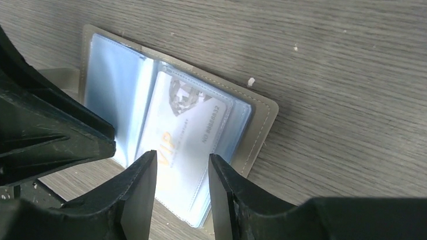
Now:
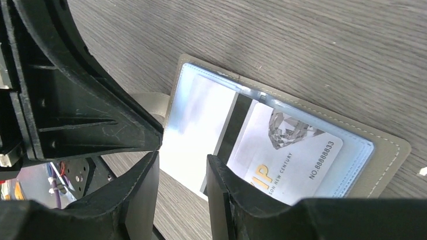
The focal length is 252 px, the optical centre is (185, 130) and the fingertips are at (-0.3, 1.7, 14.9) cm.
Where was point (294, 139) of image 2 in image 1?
[189, 105]
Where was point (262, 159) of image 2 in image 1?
[166, 126]
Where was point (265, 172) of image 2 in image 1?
[168, 139]
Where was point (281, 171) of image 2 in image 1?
[180, 137]
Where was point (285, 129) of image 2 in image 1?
[181, 96]
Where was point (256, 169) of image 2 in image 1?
[161, 136]
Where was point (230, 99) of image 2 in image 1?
[136, 70]
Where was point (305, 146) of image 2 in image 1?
[198, 112]
